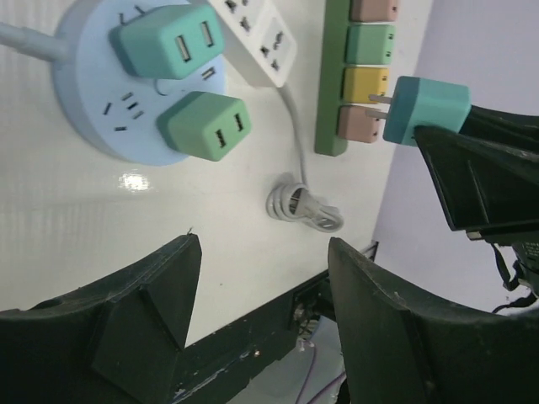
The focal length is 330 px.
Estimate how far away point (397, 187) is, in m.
0.80
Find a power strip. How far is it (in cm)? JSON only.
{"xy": [261, 48], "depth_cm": 27.5}
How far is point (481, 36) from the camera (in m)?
0.67
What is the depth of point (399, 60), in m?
0.62
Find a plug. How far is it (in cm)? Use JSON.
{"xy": [206, 124], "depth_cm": 18.9}
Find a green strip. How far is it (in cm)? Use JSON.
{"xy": [328, 143], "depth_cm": 43.2}
